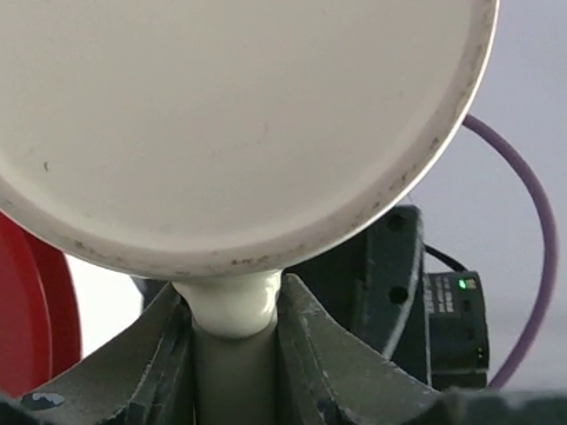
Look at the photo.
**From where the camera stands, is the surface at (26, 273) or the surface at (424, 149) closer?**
surface at (424, 149)

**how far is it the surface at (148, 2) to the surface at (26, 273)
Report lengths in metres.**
0.440

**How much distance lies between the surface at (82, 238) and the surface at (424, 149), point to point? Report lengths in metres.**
0.053

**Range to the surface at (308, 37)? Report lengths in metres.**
0.091

